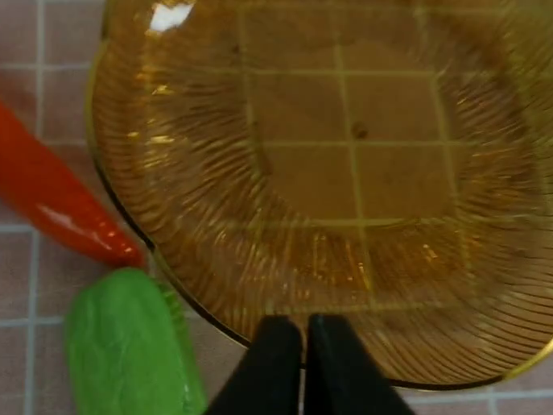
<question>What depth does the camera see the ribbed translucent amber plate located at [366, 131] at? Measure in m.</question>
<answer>0.344 m</answer>
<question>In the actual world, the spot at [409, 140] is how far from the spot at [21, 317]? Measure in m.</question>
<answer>0.189 m</answer>
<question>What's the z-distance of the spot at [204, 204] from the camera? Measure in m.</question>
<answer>0.315 m</answer>
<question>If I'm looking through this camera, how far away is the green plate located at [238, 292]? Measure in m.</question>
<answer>There isn't a green plate in this view.</answer>
